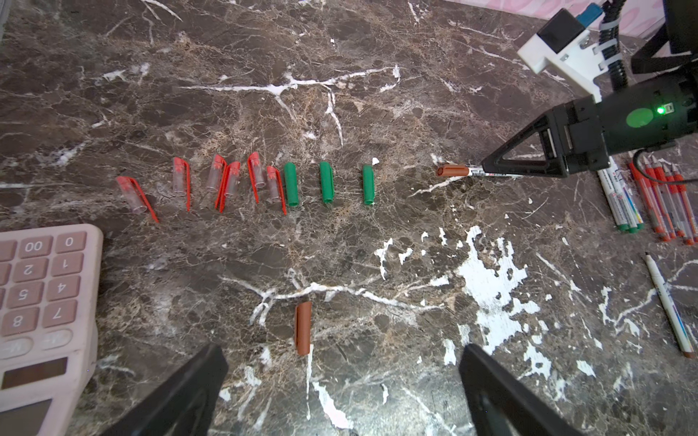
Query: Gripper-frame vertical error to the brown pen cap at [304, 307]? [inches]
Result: You'd move 3.3 in down.
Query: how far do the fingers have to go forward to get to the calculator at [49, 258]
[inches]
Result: 3.8 in ahead.
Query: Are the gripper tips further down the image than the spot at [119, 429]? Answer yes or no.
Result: No.
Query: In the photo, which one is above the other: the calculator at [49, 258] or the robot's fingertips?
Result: In the photo, the calculator at [49, 258] is above the robot's fingertips.
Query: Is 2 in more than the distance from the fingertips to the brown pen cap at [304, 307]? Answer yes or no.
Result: no
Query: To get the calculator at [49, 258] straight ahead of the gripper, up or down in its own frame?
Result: Move the gripper down.
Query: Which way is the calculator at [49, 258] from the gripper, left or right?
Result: I'd say left.
